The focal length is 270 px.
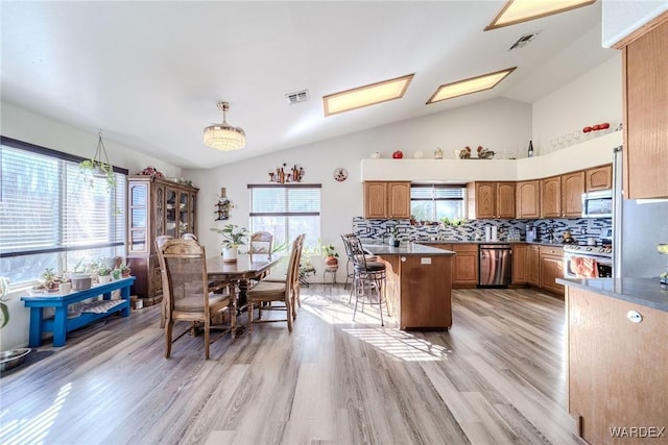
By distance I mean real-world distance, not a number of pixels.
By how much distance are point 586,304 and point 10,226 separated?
4.44m

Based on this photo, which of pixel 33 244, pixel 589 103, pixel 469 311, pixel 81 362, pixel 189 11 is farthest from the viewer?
pixel 589 103

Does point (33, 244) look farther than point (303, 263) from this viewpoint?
No

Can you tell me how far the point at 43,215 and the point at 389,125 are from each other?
17.5 ft

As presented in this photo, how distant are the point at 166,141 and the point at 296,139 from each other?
2060mm

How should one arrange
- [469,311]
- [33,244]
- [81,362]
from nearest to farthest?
[81,362]
[33,244]
[469,311]

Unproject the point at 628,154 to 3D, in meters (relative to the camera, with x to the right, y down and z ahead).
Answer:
(1.46, -0.34, 1.35)

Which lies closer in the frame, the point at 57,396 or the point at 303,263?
the point at 57,396

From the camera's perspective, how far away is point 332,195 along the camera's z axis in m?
5.47

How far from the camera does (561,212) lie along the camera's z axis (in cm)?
455

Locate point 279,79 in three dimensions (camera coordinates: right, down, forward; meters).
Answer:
(-0.57, -1.48, 2.82)

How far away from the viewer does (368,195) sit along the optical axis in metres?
5.21

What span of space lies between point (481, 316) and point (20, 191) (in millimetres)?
5207

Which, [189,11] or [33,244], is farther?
[33,244]

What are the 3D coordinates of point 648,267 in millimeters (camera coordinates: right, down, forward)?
(2260, 322, 1962)

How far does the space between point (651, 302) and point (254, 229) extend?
17.4ft

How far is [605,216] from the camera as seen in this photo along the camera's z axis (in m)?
3.77

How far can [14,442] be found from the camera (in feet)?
4.86

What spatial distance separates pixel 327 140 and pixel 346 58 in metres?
2.73

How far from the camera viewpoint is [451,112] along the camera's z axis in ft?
18.3

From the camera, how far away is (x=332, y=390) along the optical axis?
6.32ft

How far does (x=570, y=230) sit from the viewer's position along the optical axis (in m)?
4.73

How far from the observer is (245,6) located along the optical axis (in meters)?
1.84
